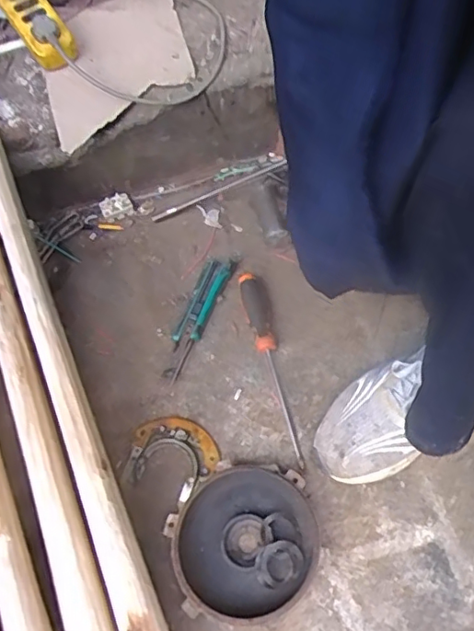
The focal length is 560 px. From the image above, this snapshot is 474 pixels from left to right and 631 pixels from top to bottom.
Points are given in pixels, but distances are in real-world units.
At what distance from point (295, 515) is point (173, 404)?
0.20m

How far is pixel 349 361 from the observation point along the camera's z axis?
710 millimetres

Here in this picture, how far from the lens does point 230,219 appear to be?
832mm

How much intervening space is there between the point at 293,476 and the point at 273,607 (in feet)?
0.43

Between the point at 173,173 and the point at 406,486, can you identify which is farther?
the point at 173,173

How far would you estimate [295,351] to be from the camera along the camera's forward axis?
0.72 meters

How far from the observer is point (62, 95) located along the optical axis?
2.462 ft

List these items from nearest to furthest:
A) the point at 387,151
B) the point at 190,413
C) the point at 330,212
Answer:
the point at 387,151
the point at 330,212
the point at 190,413

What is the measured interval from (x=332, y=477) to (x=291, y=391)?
0.12m

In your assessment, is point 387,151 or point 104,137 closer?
point 387,151

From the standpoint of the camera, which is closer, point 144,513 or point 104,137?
point 144,513

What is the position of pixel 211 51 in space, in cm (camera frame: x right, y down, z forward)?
(-3.5, -36.3, 76.6)

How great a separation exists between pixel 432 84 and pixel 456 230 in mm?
77

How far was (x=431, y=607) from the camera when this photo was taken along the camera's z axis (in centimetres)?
57.7

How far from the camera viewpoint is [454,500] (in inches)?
24.46

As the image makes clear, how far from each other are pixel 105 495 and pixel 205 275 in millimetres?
310

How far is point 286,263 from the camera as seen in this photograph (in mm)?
784

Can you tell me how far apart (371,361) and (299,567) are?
25.6 centimetres

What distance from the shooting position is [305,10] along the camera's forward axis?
245 millimetres

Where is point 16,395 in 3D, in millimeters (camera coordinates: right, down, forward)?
(-243, 88, 636)

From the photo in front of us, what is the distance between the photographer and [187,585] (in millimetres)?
581

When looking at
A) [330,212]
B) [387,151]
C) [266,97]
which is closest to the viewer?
[387,151]

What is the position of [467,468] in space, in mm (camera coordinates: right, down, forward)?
(260, 173, 634)
